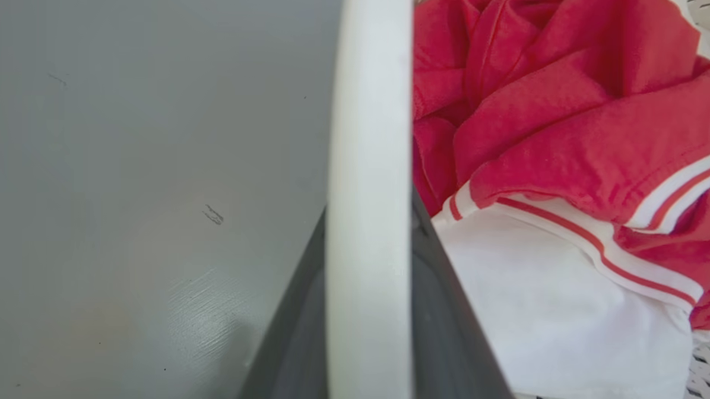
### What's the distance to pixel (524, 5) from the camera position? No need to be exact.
about 15 cm

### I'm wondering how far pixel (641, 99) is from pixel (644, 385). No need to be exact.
about 12 cm

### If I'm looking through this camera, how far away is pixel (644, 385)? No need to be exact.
about 16 cm

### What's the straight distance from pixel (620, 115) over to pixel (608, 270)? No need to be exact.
about 6 cm

